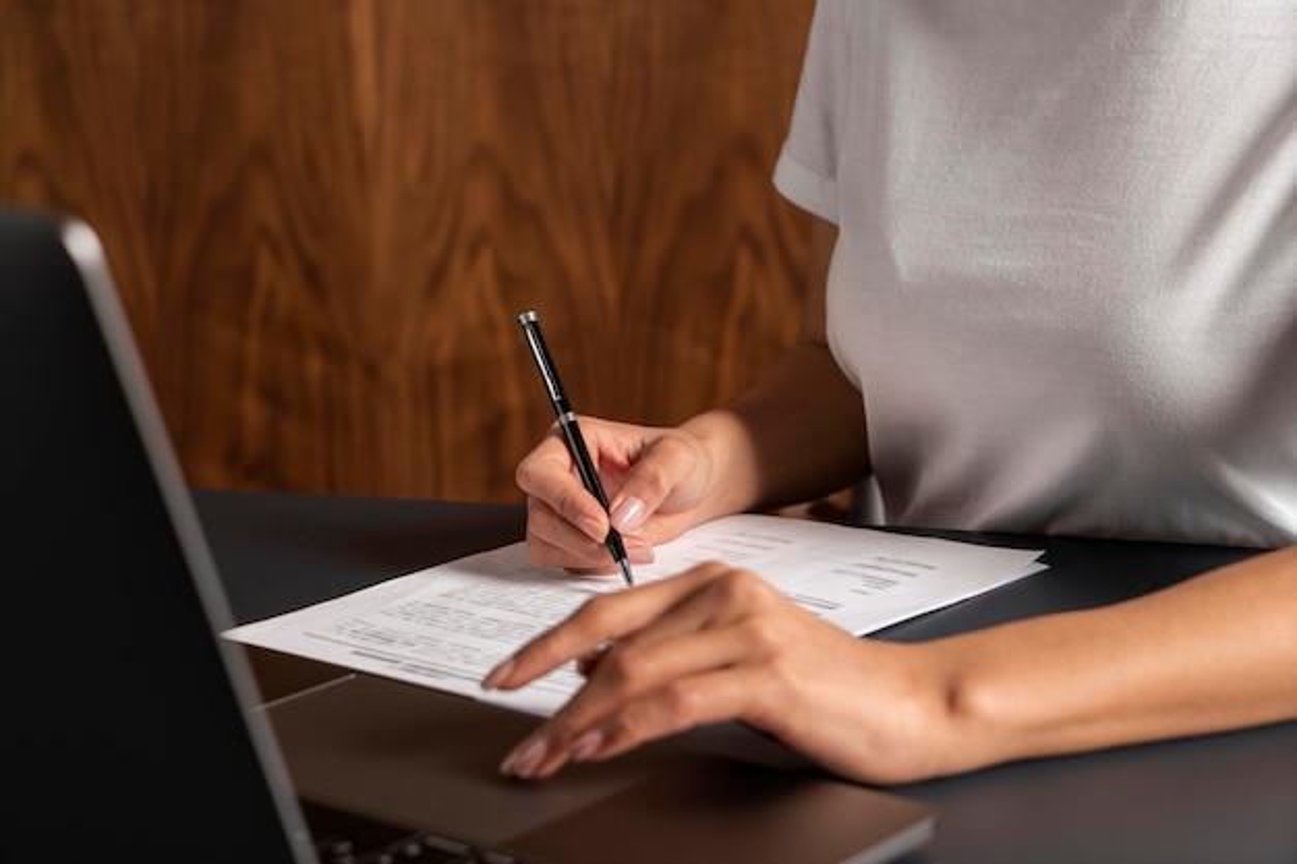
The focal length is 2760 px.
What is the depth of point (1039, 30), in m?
1.310
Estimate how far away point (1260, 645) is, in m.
1.020
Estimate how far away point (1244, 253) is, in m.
1.242
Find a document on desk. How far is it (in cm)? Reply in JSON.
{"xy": [529, 601], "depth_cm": 116.0}
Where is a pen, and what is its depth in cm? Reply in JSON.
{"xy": [572, 434], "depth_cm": 125.5}
